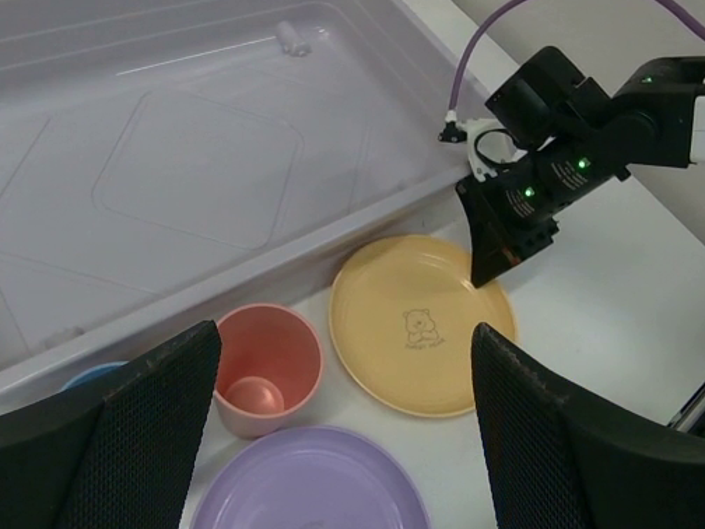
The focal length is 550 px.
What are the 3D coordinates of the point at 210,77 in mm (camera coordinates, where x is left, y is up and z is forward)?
(176, 232, 685)

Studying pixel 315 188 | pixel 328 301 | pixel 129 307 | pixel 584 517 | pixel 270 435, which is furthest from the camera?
pixel 315 188

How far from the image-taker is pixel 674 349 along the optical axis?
25.25 inches

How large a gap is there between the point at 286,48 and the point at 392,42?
0.14 meters

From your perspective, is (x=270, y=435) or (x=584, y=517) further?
(x=270, y=435)

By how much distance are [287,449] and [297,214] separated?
255 mm

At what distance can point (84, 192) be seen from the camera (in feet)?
1.85

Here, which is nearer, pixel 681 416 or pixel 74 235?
pixel 74 235

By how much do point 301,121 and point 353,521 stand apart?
455mm

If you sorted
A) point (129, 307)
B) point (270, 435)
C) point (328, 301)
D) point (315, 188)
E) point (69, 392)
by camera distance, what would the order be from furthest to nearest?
point (315, 188)
point (328, 301)
point (129, 307)
point (270, 435)
point (69, 392)

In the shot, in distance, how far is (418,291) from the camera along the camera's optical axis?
595 millimetres

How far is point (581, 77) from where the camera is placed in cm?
43.9

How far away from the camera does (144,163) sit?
60.0 centimetres

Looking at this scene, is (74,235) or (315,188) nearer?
(74,235)

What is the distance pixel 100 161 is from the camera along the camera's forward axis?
588 mm

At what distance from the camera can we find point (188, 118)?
646mm

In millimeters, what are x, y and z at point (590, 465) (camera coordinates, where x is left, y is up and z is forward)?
(-31, -26, 70)

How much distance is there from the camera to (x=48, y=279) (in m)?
0.51

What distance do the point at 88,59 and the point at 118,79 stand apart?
0.04 meters

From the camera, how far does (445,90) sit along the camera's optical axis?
0.67 m

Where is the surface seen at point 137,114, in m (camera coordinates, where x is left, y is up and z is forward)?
(0.245, 0.172, 0.632)

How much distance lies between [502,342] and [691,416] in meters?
0.59

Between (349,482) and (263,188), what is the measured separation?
325 millimetres
